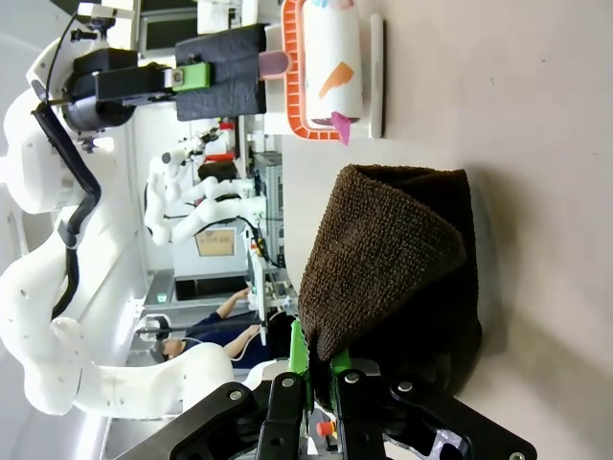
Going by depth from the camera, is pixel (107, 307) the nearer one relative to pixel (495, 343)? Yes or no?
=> No
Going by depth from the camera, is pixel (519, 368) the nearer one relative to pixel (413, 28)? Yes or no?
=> Yes
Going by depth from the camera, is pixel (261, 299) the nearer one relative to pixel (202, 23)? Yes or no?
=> Yes
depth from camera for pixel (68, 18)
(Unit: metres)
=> Approx. 2.49 m
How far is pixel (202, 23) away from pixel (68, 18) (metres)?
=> Approx. 2.01 m
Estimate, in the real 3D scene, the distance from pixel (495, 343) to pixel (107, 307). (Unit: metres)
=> Approx. 4.27 m
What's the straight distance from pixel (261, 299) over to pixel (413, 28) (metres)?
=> Approx. 2.11 m
